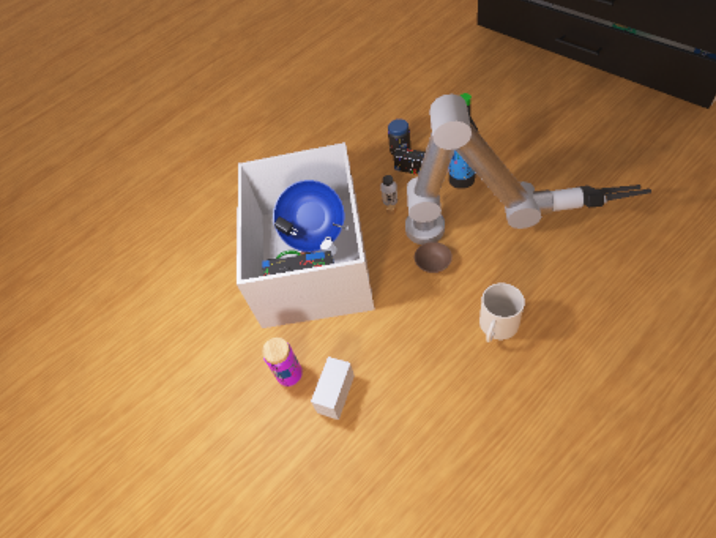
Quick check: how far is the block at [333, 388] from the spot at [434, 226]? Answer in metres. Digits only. 0.53
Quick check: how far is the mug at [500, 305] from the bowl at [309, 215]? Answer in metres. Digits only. 0.54
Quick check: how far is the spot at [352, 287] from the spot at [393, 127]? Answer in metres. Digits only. 0.58
